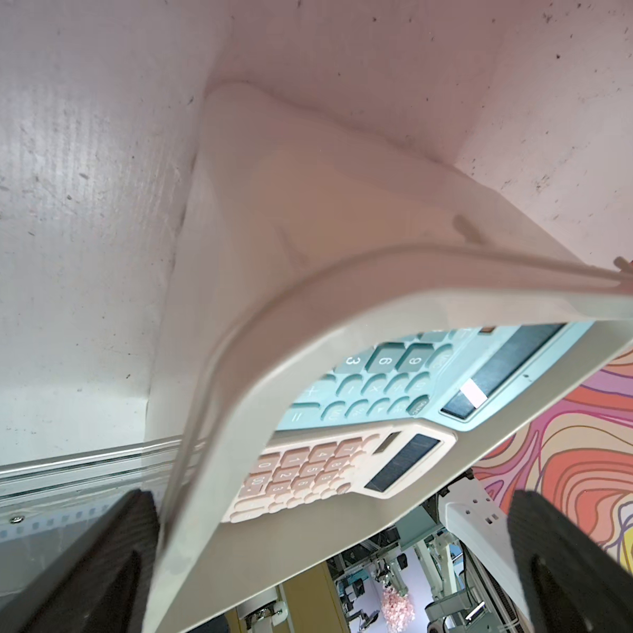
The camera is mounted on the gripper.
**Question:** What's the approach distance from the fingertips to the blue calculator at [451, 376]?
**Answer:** 10.0 cm

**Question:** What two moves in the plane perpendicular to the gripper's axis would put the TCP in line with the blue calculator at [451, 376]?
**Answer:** Right: 5.5 cm and down: 3.3 cm

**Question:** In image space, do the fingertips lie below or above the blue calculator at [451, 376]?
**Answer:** Below

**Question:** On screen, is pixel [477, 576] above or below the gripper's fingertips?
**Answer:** Below

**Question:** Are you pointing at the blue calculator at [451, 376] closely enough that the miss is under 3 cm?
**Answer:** No

